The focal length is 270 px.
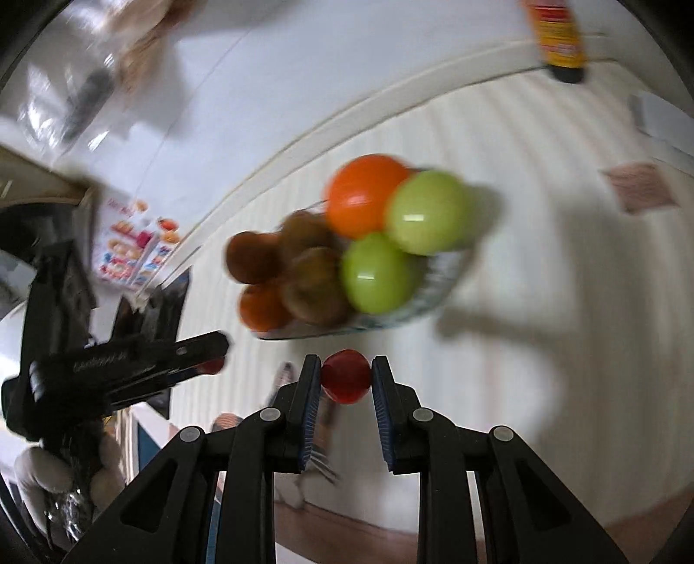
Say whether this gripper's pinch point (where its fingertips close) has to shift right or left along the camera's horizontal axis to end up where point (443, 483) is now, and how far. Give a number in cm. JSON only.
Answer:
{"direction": "right", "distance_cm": 2.1}

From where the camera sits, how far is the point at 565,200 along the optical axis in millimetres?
152

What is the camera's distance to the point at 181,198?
485 millimetres

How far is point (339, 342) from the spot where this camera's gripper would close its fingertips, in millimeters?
119

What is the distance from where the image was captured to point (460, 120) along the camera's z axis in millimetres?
243

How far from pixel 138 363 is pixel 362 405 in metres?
0.171

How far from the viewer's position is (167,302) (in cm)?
61.7

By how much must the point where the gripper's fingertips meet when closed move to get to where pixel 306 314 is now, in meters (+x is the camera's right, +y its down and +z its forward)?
(-0.033, -0.021, 0.084)

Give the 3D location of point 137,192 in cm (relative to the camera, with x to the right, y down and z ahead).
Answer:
(-47.5, -23.3, 44.0)

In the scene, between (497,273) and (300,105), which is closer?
(497,273)

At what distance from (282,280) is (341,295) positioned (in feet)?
0.177

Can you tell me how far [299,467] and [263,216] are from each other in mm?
438

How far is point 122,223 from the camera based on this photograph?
53.2 centimetres

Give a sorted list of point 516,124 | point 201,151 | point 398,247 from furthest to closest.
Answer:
point 201,151, point 516,124, point 398,247

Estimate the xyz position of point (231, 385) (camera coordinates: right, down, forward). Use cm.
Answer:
(-16.1, 12.7, 33.9)

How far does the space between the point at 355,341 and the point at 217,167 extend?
41.7 cm

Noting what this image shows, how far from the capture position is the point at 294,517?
20.5cm

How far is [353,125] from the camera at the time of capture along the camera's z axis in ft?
1.108

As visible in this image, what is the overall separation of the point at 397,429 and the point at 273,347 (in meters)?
0.258

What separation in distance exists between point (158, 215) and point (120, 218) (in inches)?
5.51

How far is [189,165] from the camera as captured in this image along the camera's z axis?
40.2 centimetres

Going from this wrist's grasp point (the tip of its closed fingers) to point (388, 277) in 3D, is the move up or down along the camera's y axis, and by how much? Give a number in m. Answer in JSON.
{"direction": "up", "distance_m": 0.048}

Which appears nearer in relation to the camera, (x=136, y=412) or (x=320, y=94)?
(x=320, y=94)

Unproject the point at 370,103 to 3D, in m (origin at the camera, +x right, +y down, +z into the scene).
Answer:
(0.033, -0.266, 0.303)

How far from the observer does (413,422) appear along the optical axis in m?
0.071

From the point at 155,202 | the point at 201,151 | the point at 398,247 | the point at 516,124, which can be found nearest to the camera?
the point at 398,247

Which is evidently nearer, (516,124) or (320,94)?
(516,124)
